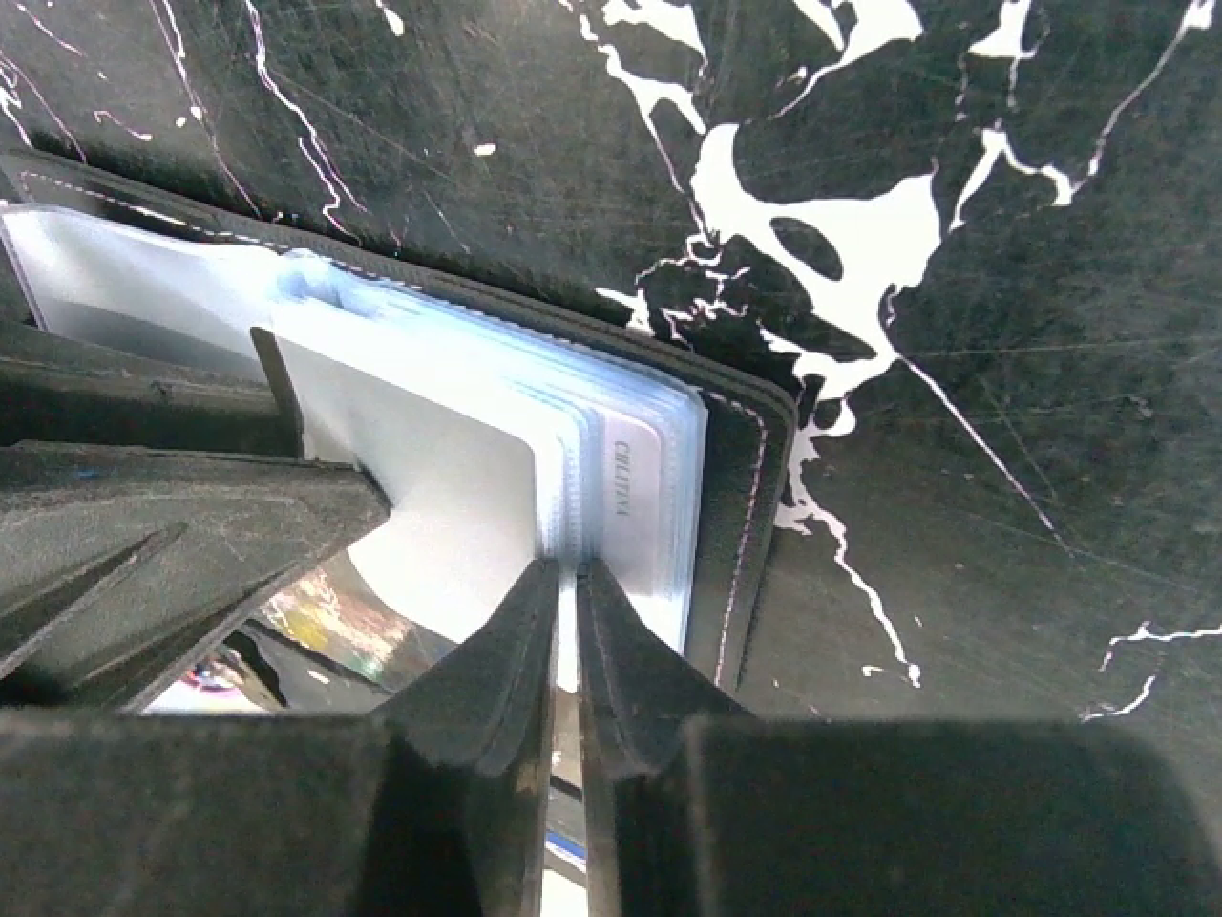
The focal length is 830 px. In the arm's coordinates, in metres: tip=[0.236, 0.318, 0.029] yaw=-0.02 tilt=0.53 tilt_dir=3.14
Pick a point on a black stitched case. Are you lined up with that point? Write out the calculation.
Black stitched case: at (749, 405)
Going straight down, the gripper lands at: (600, 518)
Gap right in the picture ≈ 0.023 m
Gap up in the picture ≈ 0.044 m
Picture right, in the arm's axes = (cos(yaw), sin(yaw)) = (cos(-0.02), sin(-0.02)) = (1.000, -0.020)
Picture up, in the arm's axes = (-sin(yaw), cos(yaw)) = (0.020, 1.000)
Move = gap right · picture right + gap up · picture up = 0.023 · (1.000, -0.020) + 0.044 · (0.020, 1.000) = (0.024, 0.044) m
Goal = tip + move = (0.236, 0.318) + (0.024, 0.044) = (0.260, 0.362) m
Distance to move = √(0.024² + 0.044²) = 0.050 m
Lined up (within 0.02 m)? 0.050 ≥ 0.02, so no
